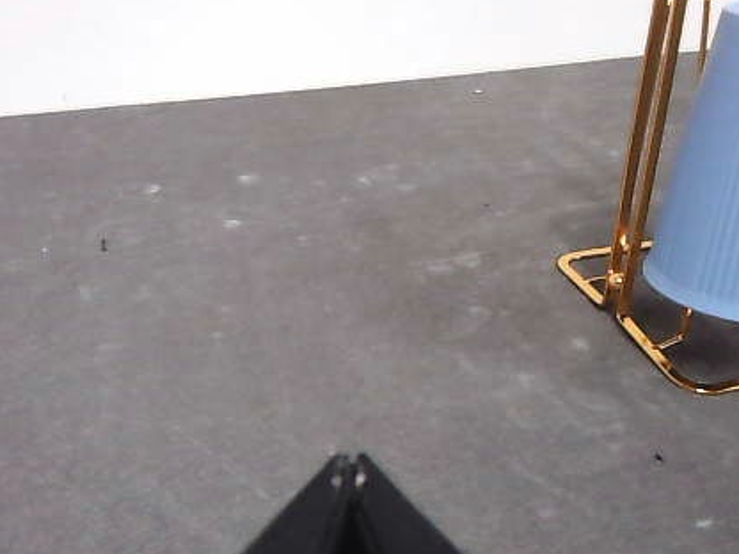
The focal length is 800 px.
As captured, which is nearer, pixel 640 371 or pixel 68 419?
pixel 68 419

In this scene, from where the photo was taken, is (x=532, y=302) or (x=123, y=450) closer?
(x=123, y=450)

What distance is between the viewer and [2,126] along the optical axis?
665mm

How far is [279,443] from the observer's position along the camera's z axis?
32.1 centimetres

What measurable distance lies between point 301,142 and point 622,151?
0.769ft

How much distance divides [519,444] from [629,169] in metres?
0.135

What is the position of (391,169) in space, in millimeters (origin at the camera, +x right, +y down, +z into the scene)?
(15, -75, 568)

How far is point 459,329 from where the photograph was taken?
0.392 m

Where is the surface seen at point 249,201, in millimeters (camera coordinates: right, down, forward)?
(-78, -49, 528)

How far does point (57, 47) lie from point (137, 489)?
500 millimetres

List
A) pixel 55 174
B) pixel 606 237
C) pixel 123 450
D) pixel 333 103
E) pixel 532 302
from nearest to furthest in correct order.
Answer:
pixel 123 450 < pixel 532 302 < pixel 606 237 < pixel 55 174 < pixel 333 103

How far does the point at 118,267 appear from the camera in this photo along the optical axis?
452 mm

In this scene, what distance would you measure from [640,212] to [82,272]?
294mm

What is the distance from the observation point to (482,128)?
635mm

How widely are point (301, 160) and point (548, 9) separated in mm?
318

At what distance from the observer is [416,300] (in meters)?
0.415

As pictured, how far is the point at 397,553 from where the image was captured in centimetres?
9.4

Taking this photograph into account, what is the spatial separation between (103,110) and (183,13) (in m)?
0.107

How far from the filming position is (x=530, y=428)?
327 mm

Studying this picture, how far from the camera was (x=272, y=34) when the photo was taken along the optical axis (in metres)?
0.716

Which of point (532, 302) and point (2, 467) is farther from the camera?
point (532, 302)

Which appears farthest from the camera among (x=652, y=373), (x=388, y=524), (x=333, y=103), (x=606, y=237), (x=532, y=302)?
(x=333, y=103)

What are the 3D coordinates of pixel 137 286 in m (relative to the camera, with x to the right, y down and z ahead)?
(-0.125, 0.005, 0.432)
